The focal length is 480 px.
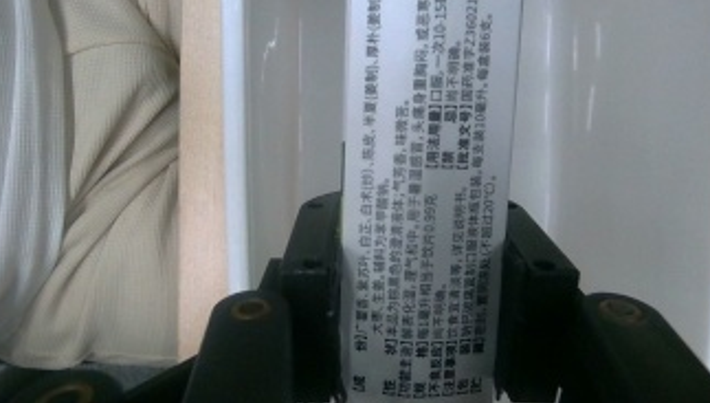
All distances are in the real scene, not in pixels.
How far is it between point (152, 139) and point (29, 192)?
0.082m

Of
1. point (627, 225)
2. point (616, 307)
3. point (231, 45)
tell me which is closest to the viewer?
point (616, 307)

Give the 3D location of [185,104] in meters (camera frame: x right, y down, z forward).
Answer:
(-0.099, -0.057, 0.282)

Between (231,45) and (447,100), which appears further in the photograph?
(231,45)

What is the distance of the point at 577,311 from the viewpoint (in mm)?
75

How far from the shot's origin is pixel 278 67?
28.4cm

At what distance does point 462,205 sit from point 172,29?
1.034ft

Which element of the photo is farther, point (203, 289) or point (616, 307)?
point (203, 289)

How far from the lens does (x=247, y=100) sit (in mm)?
277

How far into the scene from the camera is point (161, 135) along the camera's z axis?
1.117 ft

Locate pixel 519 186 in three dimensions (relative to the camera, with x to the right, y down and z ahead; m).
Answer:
(0.102, -0.009, 0.296)

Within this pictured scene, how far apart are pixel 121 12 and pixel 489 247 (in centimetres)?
32.2

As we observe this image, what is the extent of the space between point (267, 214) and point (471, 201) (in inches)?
8.56

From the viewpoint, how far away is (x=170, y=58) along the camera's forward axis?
1.104 ft

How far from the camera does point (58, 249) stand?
314 mm

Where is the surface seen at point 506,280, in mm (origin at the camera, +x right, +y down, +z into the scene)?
(27, 14, 84)

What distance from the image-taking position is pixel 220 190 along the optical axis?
285 millimetres

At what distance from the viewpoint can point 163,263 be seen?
33.1 centimetres

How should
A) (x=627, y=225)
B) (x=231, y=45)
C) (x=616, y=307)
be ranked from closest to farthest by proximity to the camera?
1. (x=616, y=307)
2. (x=231, y=45)
3. (x=627, y=225)

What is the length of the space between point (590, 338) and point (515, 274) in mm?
15

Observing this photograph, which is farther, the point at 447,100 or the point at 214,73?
the point at 214,73

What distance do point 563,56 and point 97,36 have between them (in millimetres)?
295

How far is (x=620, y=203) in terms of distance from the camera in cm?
29.9
